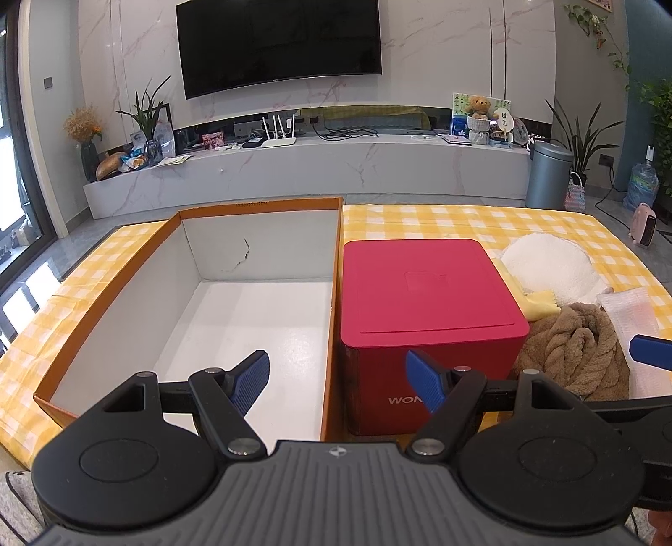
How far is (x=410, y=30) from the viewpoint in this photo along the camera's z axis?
50.45 inches

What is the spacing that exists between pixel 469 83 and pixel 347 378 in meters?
1.880

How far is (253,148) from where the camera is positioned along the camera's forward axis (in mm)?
1551

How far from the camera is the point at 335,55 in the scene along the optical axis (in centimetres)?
133.7

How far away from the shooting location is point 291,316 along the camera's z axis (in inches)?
13.62

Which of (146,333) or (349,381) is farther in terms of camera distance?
(146,333)

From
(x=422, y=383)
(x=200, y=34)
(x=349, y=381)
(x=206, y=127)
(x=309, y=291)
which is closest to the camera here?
(x=422, y=383)

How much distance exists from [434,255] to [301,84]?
5.623ft

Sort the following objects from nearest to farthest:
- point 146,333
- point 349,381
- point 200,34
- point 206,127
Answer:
point 349,381
point 146,333
point 200,34
point 206,127

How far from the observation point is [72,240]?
61.98 inches

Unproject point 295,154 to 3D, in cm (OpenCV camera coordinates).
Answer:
(-22.3, -66.0, 155.0)

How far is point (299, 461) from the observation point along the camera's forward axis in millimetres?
57

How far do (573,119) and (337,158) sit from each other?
63.99 inches

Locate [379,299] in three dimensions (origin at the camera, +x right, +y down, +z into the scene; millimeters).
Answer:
(26, 12, 196)

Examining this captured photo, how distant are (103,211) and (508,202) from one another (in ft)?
8.783

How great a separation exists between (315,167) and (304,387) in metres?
1.489

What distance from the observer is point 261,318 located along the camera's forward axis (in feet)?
1.142

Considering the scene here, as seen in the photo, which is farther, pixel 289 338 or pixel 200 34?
pixel 200 34

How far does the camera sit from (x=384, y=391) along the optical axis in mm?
192

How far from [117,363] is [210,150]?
5.875 ft

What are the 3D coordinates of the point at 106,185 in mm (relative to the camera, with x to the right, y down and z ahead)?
(-1594, -655, 1653)

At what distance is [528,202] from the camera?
148.3 cm

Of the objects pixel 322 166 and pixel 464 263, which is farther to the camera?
pixel 322 166
